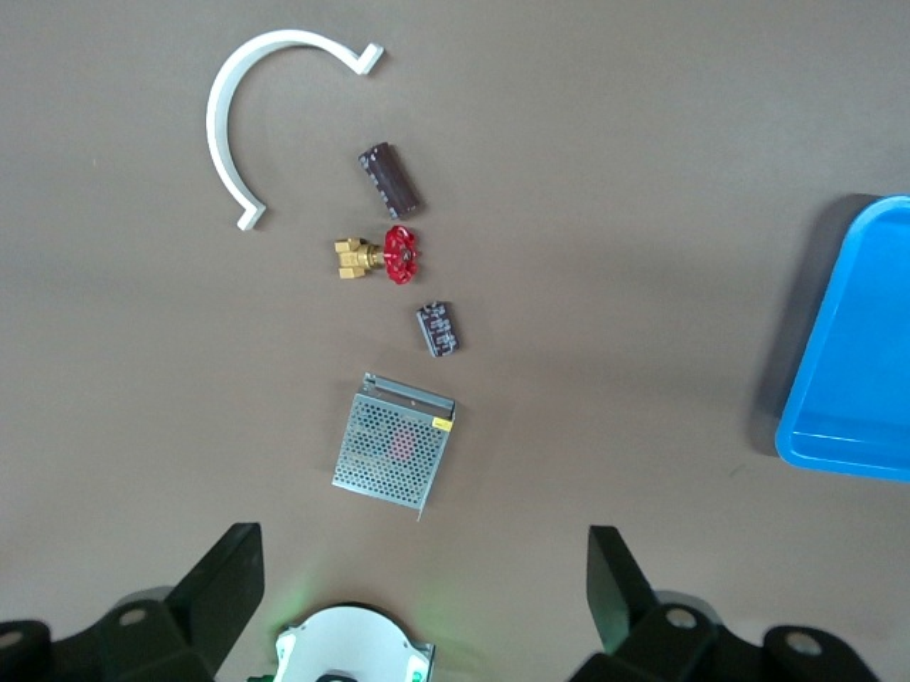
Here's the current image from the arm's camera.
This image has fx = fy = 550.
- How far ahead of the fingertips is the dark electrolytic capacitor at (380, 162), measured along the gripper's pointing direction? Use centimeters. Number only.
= 33
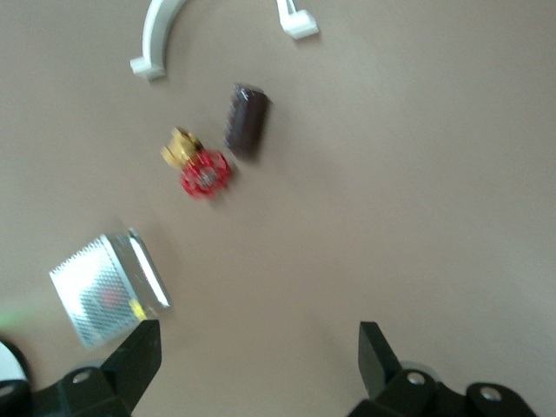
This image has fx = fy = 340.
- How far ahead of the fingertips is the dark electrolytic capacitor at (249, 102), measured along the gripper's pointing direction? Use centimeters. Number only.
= 17
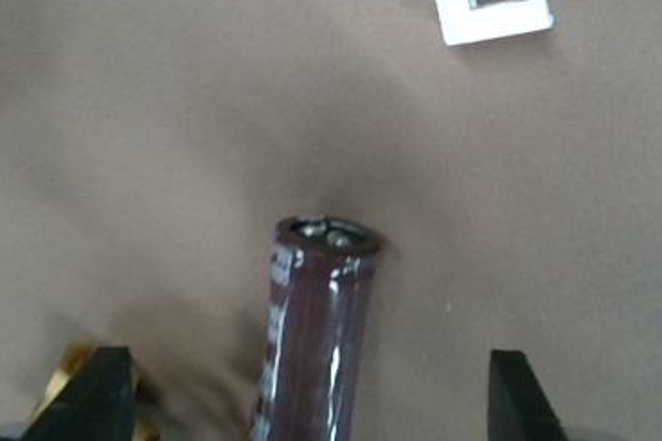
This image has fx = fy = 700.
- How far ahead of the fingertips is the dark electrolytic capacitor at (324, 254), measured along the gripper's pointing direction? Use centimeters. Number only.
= 2
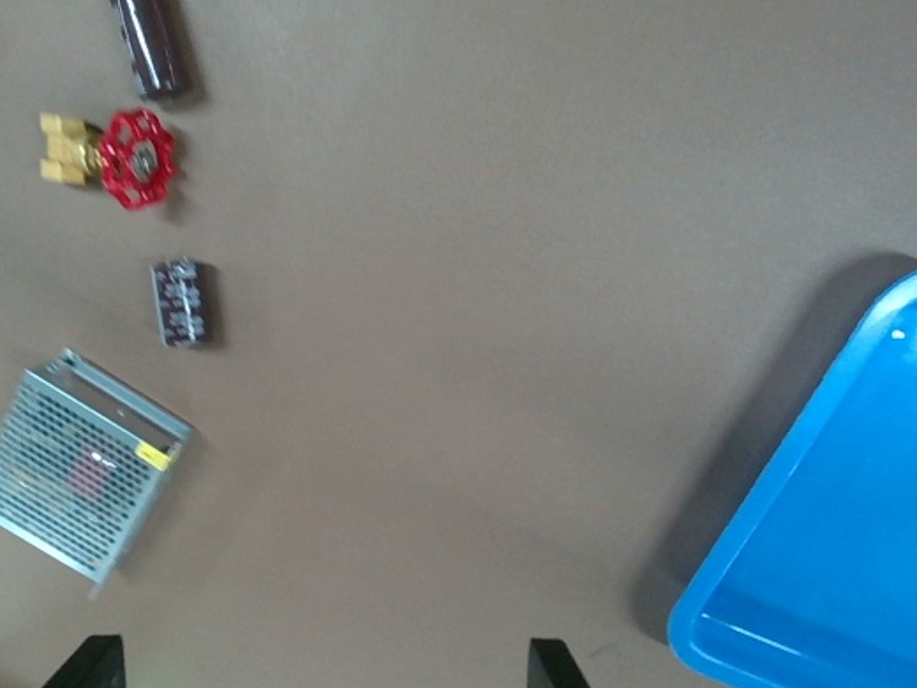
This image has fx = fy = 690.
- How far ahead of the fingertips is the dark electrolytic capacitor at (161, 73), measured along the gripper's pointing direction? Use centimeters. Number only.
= 21
